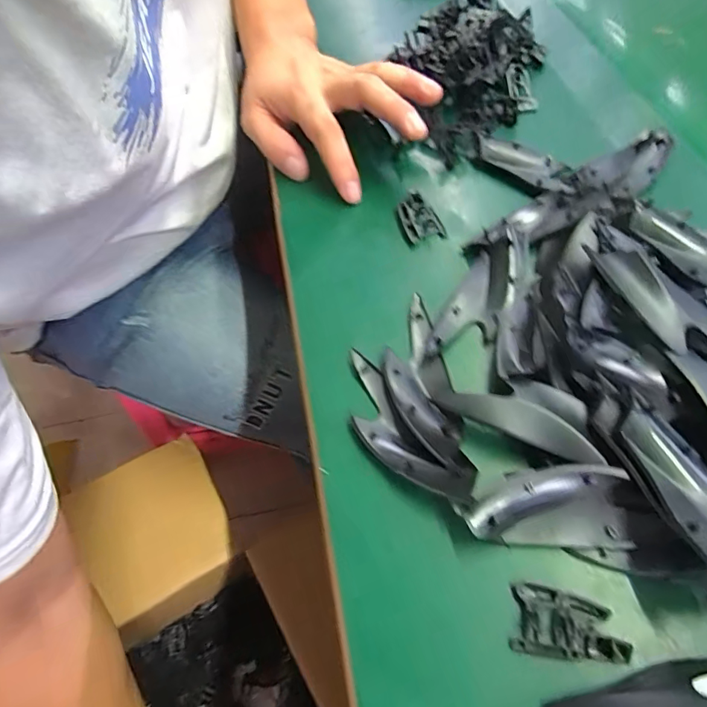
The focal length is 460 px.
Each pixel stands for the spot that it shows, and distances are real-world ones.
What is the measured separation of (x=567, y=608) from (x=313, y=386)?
0.530ft

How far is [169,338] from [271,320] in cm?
9.8

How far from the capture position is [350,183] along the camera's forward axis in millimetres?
329

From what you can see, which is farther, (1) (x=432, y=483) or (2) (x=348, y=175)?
(2) (x=348, y=175)

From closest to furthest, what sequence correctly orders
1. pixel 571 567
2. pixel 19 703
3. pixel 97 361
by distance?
pixel 571 567
pixel 19 703
pixel 97 361

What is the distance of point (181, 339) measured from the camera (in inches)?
17.60

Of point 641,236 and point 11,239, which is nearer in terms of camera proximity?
point 11,239

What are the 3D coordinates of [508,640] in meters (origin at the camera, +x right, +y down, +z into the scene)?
(0.065, 0.121, 0.191)

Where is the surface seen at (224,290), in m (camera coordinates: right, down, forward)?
(-0.132, -0.064, 0.472)

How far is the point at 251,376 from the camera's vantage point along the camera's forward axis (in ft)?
1.463

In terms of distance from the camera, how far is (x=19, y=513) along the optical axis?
24.8 cm

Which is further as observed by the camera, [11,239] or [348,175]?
[348,175]

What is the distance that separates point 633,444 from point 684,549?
4.6 cm

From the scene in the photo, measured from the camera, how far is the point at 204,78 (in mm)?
363

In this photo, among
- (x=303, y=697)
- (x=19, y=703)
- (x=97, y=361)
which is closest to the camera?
(x=19, y=703)

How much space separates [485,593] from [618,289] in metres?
0.164

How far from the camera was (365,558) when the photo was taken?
0.712 ft

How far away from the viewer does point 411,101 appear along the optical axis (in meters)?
0.308

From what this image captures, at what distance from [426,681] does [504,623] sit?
0.040 metres

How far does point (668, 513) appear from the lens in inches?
7.20

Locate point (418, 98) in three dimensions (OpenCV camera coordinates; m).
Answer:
(0.043, -0.170, 0.308)

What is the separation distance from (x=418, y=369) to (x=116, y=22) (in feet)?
0.761

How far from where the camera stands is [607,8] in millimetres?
1002
